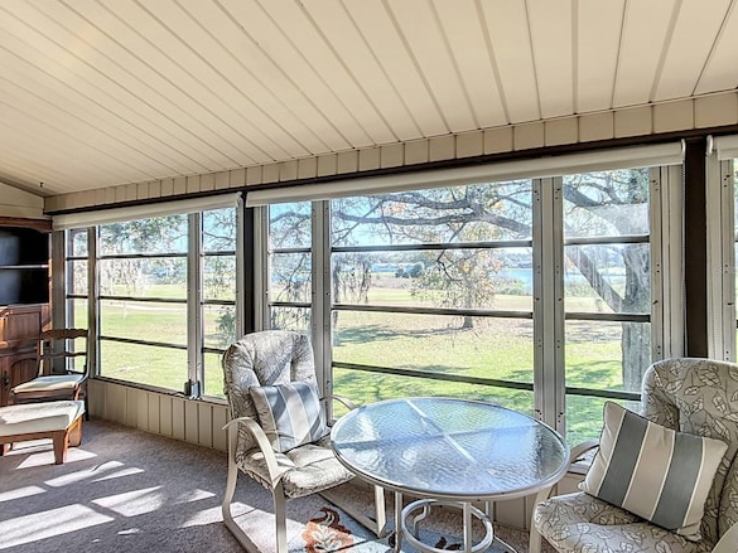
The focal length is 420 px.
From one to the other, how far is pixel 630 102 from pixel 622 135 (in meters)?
0.17

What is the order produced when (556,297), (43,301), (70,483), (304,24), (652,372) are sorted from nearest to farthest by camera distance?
(304,24) < (652,372) < (556,297) < (70,483) < (43,301)

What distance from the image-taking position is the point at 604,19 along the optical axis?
1.61m

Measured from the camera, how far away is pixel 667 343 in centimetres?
231

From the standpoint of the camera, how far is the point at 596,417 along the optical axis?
2.48 m

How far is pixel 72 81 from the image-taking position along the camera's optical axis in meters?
2.29

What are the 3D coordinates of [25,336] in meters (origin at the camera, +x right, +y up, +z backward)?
(-3.58, -0.63, -4.30)

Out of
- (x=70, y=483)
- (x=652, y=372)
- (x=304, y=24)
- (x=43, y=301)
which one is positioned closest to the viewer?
(x=304, y=24)

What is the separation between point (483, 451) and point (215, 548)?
1.58m

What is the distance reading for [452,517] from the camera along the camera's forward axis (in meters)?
2.64

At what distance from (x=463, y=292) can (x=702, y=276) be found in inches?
49.3

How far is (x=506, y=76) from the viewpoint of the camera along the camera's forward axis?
201cm

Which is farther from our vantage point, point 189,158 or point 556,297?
point 189,158

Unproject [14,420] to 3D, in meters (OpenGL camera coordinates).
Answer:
(-2.76, -1.12, -3.22)

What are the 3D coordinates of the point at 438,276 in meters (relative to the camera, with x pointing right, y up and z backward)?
(0.48, 0.00, -2.92)

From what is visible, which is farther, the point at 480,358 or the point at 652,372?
the point at 480,358

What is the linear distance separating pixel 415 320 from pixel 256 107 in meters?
1.73

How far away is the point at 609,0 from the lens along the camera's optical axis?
151 centimetres

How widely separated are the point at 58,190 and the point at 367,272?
369 centimetres

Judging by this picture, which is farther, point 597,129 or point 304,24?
point 597,129

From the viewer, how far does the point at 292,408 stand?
2.57 metres

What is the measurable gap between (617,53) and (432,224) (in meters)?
1.42

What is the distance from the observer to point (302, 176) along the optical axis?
126 inches
